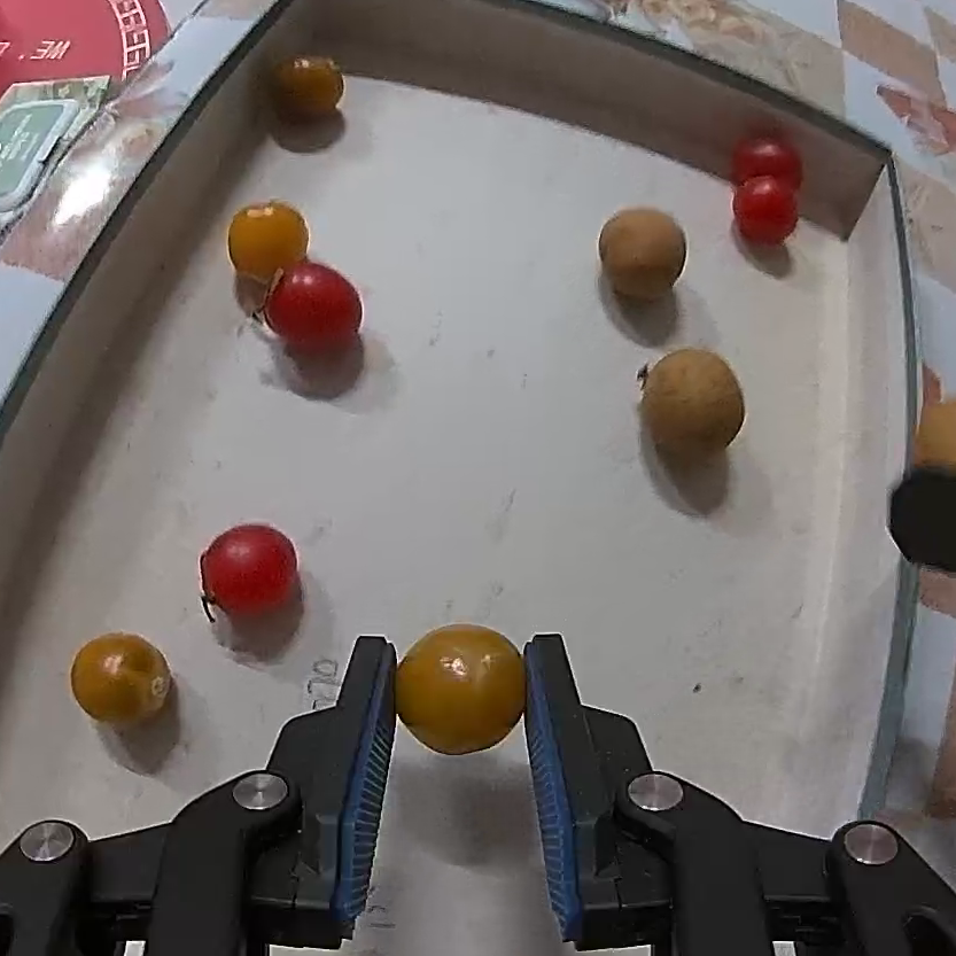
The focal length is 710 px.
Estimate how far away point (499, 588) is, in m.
0.162
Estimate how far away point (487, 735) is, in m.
0.113
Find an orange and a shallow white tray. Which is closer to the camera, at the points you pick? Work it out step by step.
Orange: pixel (463, 671), depth: about 11.2 cm
Shallow white tray: pixel (468, 469), depth: about 17.1 cm
Comparison: 11.2 < 17.1
Closer: orange
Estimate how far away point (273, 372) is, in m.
0.174
